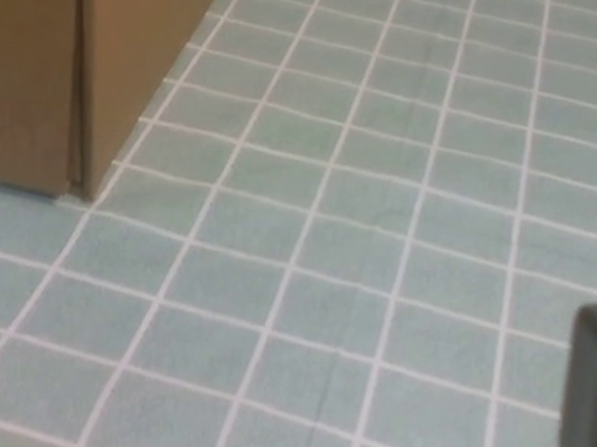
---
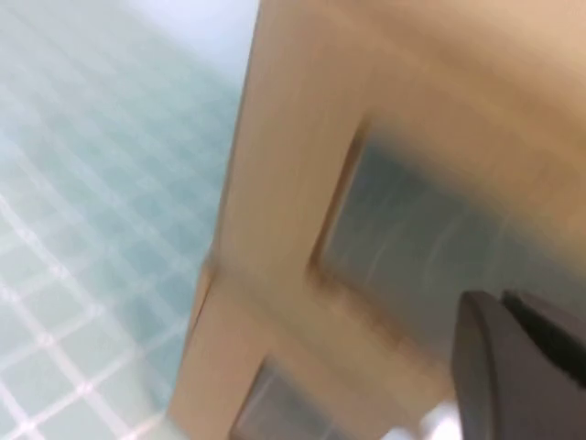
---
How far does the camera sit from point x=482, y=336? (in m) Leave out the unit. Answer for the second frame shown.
0.092

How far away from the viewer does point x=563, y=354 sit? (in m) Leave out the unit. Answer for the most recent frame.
0.086

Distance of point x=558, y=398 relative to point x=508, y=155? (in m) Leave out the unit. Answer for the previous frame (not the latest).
0.189

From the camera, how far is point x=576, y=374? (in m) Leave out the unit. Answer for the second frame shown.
0.081

